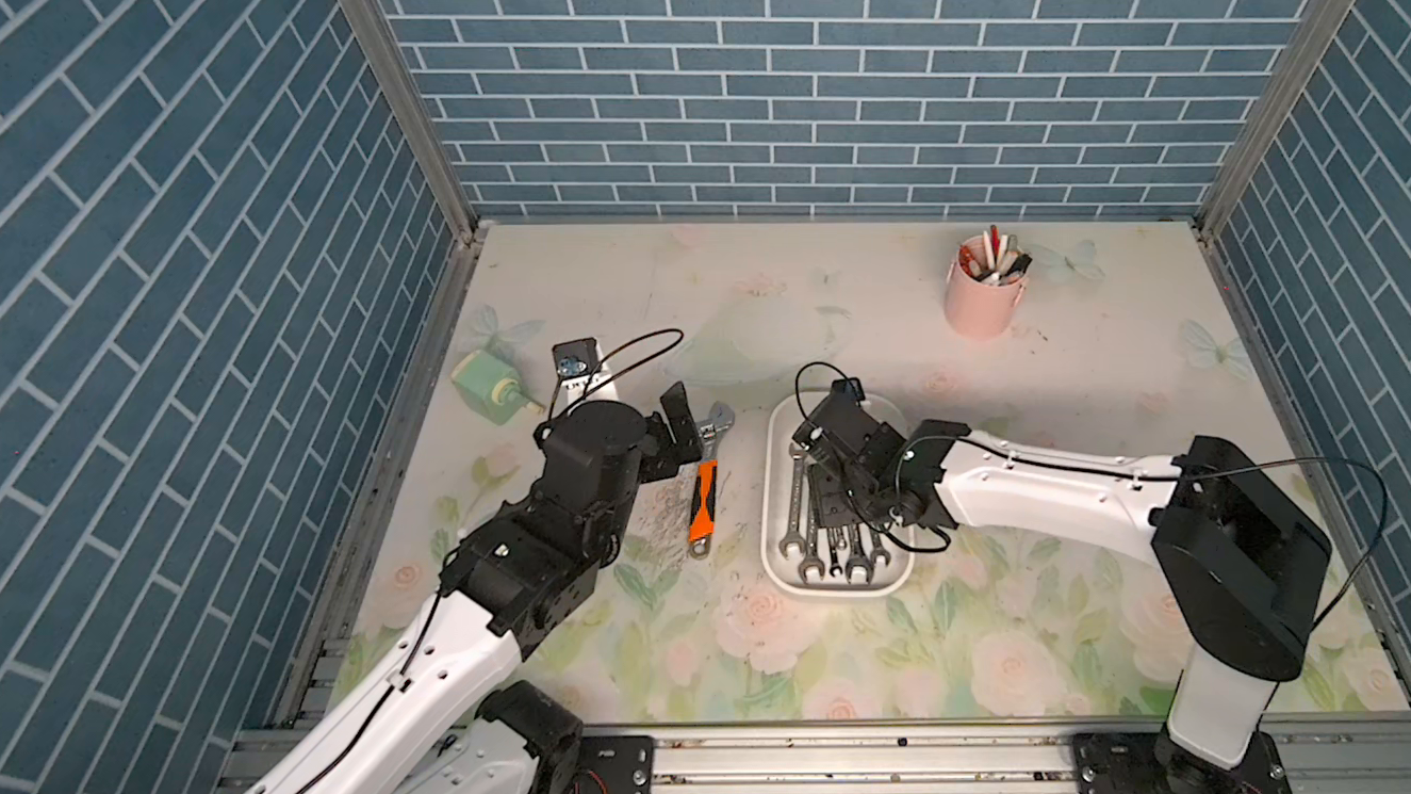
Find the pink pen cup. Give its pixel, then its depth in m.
(979, 305), 1.036 m
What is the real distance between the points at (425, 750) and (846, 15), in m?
0.864
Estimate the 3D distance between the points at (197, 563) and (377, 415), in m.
0.328
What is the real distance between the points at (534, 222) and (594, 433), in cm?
78.6
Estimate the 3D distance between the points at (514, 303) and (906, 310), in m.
0.563
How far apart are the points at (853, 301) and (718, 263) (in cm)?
21.7
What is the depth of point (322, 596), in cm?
90.8
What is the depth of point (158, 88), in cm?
67.6
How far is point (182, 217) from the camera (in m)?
0.700
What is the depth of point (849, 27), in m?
1.014
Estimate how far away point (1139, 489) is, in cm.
51.0
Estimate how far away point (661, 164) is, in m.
1.194
